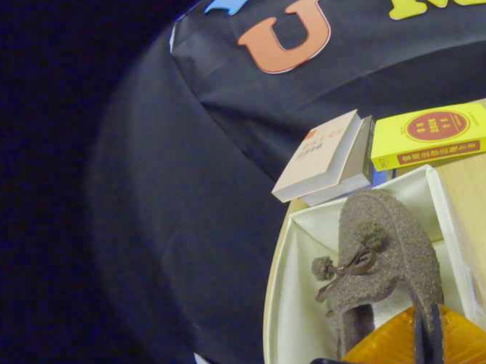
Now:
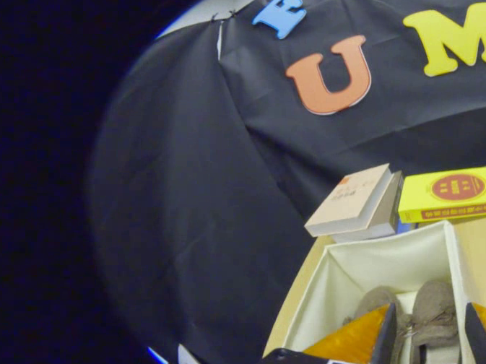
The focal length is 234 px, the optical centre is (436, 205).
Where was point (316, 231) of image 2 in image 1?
[285, 196]
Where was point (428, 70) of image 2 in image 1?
[394, 14]
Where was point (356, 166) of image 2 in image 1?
[321, 117]
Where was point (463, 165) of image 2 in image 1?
[440, 102]
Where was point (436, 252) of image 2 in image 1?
[419, 202]
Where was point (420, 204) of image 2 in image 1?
[395, 148]
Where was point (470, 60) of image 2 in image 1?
[441, 2]
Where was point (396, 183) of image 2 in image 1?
[367, 128]
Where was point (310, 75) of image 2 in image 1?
[264, 38]
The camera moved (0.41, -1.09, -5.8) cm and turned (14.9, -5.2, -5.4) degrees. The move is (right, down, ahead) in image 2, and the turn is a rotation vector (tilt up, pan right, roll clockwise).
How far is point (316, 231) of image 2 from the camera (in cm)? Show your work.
Match in image 1: (285, 196)
Lens distortion: too large to triangulate
Estimated depth ≈ 49.4 cm
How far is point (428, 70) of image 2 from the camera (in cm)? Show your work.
Match in image 1: (394, 14)
Lens distortion: too large to triangulate
Estimated depth ≈ 65.7 cm
